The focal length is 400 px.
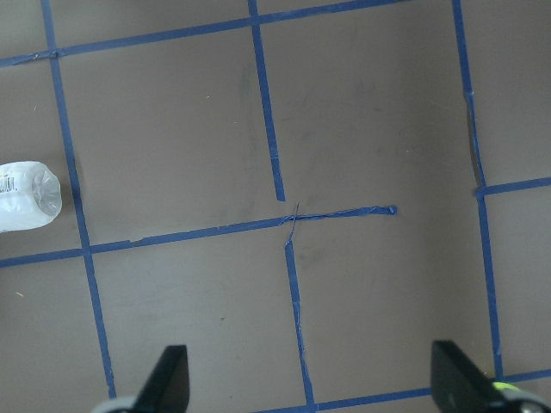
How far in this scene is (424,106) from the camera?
0.472 metres

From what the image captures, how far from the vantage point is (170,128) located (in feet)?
1.561

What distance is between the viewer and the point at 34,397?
49.9 centimetres

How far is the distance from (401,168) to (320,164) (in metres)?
0.097

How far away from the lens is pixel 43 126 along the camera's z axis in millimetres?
477

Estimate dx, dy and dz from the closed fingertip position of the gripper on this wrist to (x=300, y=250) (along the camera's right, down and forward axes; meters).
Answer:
(0.016, -0.006, 0.324)

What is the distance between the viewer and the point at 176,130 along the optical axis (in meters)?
0.476

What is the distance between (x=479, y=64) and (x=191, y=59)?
0.338m

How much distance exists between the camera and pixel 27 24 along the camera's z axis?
1.538ft

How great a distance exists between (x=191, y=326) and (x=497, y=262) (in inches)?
14.98

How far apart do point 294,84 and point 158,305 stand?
0.314 metres

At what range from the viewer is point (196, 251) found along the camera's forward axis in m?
0.486

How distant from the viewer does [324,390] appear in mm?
496

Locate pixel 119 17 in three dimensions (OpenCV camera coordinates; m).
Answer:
(-0.185, -0.224, 0.468)

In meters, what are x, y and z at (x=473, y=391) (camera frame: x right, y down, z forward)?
(0.056, 0.052, 0.113)

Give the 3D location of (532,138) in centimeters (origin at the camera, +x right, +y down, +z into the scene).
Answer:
(30.4, -8.3, 47.3)

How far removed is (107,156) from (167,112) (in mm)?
90

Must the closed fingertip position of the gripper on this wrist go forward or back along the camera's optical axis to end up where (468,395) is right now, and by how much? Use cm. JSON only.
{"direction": "back", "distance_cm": 4.5}

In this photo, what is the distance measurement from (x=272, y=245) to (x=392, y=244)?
0.474 ft

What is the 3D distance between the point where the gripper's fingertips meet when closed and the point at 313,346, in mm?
352

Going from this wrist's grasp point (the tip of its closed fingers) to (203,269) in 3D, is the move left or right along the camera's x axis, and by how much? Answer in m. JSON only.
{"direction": "left", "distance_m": 0.101}

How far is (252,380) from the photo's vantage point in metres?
0.496
